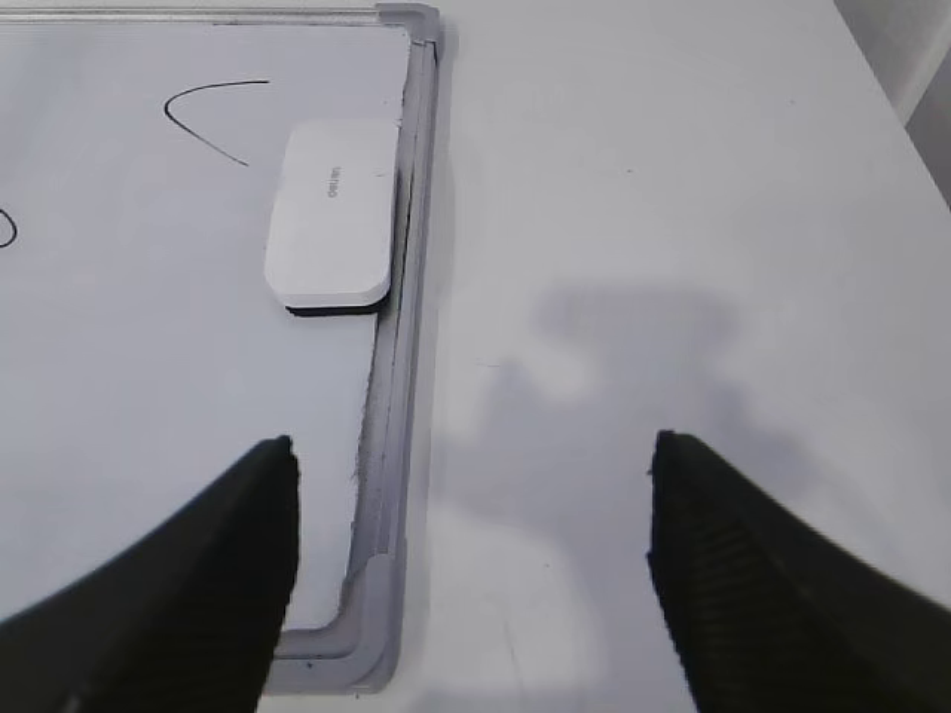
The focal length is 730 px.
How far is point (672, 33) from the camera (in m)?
0.528
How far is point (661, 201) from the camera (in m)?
0.429
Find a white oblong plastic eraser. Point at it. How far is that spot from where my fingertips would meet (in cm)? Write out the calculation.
Where the fingertips would meet: pixel (472, 482), depth ≈ 12.1 cm
White oblong plastic eraser: pixel (329, 251), depth ≈ 35.8 cm
Ahead = object depth - fingertip depth = 35.8 - 12.1 = 23.7 cm
Right of the fingertips ≈ -7.2 cm
Down from the fingertips ≈ -6.4 cm
Total distance = √(ahead² + right² + down²) = √(23.7² + (-7.2)² + (-6.4)²) = 25.6 cm
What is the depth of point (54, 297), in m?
0.380
